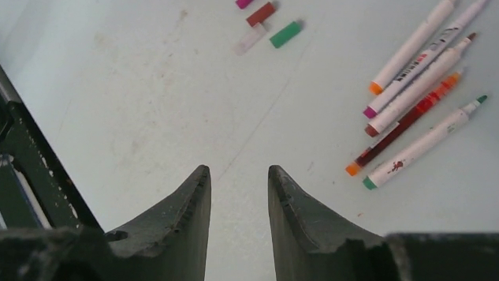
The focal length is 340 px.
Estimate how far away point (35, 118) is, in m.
0.521
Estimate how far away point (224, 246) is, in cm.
34.0
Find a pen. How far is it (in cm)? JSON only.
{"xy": [456, 119], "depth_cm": 25.7}
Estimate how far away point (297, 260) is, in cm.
8.0
